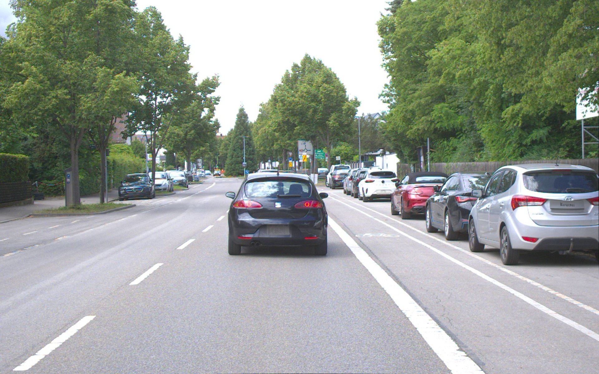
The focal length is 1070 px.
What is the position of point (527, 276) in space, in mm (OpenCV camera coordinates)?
(3290, 1328, 15306)

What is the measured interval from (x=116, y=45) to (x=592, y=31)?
24359 mm

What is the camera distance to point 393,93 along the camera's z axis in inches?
2764

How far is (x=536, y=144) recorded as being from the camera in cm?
3797

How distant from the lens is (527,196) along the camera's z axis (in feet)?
55.0

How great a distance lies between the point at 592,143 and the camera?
3329 centimetres

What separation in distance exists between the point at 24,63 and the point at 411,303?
31.4 metres

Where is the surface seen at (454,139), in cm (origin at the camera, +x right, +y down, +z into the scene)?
(830, -229, 5662)

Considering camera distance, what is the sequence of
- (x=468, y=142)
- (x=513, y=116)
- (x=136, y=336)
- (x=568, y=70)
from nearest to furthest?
(x=136, y=336) < (x=568, y=70) < (x=513, y=116) < (x=468, y=142)

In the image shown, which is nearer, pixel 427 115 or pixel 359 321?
pixel 359 321

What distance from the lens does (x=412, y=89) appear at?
2572 inches

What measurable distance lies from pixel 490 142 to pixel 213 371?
39.8 metres

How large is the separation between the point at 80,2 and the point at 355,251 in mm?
24106

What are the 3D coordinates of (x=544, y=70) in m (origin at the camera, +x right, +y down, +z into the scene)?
(5.78, -2.62, 24.98)

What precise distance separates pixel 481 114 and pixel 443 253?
1114 inches

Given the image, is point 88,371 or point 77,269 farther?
point 77,269

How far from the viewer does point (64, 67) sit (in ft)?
128

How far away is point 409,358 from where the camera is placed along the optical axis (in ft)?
28.4

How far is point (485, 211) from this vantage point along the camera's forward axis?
19.3 metres

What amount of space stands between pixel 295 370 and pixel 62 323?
3383mm

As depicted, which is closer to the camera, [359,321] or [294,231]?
[359,321]

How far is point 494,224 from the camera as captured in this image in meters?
18.4

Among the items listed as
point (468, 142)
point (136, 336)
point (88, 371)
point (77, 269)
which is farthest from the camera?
point (468, 142)
